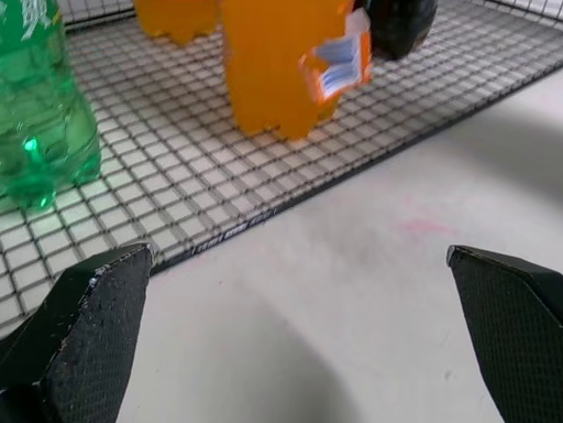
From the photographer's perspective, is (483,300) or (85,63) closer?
(483,300)

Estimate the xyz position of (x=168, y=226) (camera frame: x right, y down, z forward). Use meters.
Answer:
(-0.047, 0.006, 0.181)

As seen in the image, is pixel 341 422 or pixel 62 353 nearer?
pixel 62 353

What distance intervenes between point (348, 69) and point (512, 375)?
151 millimetres

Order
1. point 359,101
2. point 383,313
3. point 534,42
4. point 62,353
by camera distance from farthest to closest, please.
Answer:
point 534,42
point 359,101
point 383,313
point 62,353

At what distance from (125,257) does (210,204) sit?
108 millimetres

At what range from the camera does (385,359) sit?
0.136m

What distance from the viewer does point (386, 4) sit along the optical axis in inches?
10.95

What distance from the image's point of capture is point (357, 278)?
161mm

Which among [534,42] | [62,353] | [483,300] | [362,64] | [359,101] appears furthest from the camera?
[534,42]

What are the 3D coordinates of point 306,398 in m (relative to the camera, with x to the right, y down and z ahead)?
(0.007, 0.054, 0.125)

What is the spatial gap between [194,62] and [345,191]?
160 millimetres

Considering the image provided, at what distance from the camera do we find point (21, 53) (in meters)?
0.149

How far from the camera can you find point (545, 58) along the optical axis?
308 mm

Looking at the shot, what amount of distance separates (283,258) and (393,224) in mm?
50

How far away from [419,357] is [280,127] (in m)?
0.134

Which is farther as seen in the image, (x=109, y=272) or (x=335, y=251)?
(x=335, y=251)

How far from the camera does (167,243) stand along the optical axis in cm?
17.3

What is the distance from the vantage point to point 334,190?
19.9 cm

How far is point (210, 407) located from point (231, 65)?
151 mm

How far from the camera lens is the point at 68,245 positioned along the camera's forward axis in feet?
0.563

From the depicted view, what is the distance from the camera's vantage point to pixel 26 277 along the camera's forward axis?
0.518 feet

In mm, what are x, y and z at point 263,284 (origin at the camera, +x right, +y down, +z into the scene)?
(-7, 27, 157)
